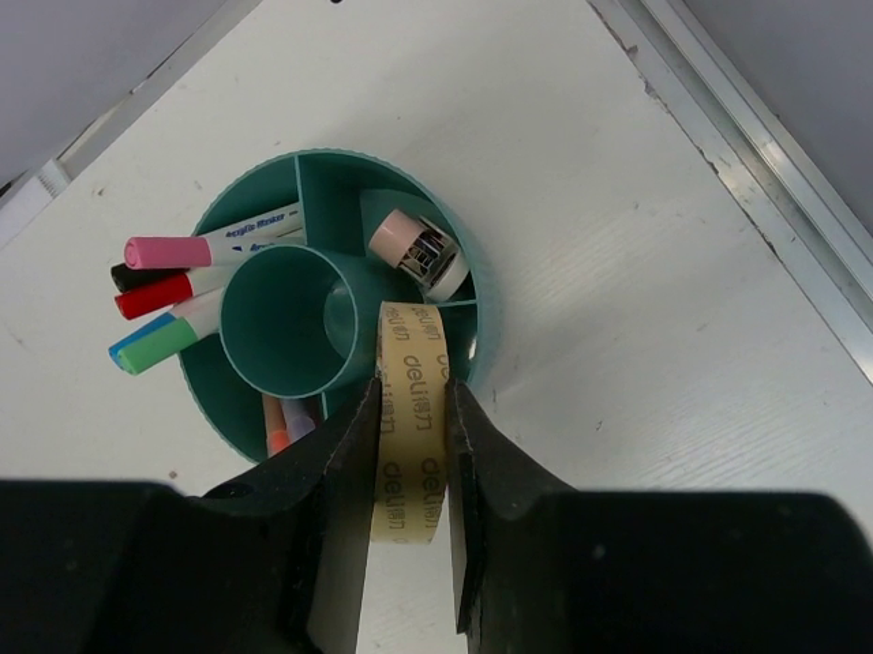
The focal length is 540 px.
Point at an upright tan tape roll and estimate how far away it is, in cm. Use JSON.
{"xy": [411, 470], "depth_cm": 13.4}
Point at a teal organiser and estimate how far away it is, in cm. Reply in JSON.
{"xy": [486, 327], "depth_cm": 23.1}
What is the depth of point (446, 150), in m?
0.314
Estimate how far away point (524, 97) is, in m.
0.301
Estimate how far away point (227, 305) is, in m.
0.219
